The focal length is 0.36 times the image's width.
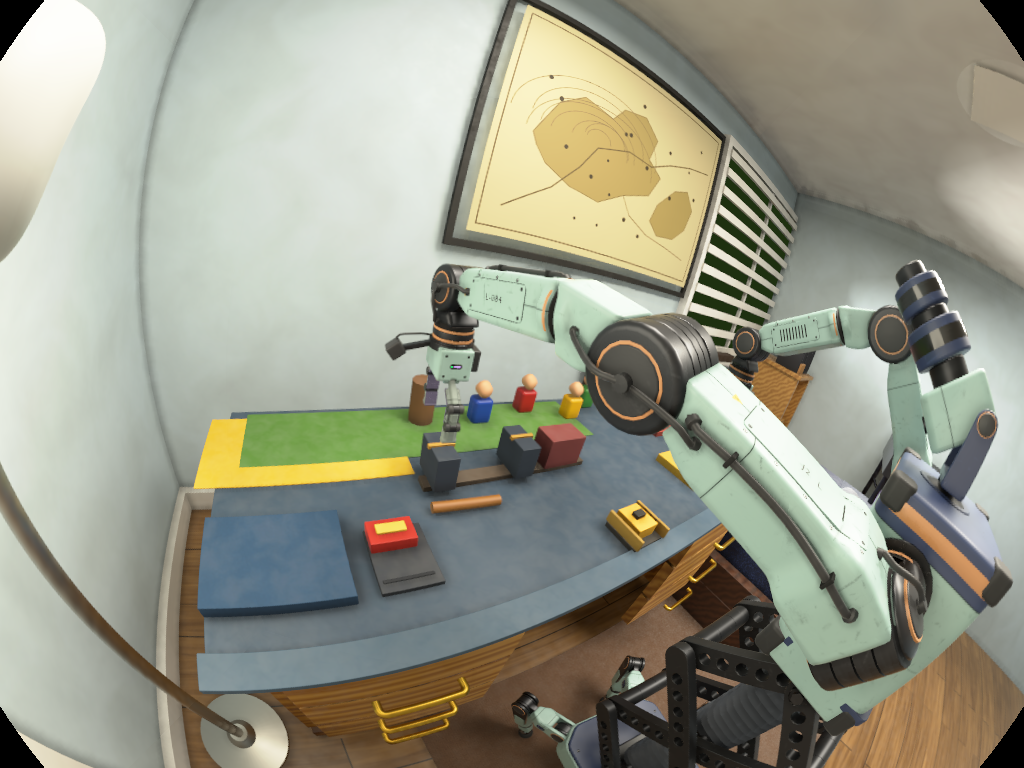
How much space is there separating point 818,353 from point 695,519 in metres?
2.98

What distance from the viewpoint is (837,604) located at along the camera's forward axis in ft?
0.47

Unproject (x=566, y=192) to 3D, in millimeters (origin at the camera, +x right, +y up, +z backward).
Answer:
(231, 811, -1388)

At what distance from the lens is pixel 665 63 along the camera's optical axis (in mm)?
1293

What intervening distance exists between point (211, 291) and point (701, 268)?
8.400 feet

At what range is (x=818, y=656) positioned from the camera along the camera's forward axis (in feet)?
0.51

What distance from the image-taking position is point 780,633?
0.940 ft

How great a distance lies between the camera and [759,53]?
0.96 metres

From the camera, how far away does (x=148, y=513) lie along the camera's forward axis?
2.539 ft

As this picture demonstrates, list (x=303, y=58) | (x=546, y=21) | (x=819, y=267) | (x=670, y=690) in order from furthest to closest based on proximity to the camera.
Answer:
(x=819, y=267)
(x=546, y=21)
(x=303, y=58)
(x=670, y=690)

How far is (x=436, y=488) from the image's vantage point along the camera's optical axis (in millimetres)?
721

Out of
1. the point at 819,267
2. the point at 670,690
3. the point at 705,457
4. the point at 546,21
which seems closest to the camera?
the point at 705,457

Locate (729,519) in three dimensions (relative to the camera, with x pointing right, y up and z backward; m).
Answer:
(0.165, -0.103, -0.229)

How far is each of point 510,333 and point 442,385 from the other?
0.39 meters

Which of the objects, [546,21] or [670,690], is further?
[546,21]

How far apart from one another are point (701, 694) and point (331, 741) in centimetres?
104.3

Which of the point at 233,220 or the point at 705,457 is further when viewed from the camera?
the point at 233,220

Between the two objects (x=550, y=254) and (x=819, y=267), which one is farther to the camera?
(x=819, y=267)

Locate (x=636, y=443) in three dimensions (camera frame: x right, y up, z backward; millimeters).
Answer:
(415, -198, -1158)

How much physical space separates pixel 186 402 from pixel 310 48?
1374 millimetres

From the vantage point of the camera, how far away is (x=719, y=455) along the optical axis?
223mm

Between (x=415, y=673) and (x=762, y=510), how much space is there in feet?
2.00

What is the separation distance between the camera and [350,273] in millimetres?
1192
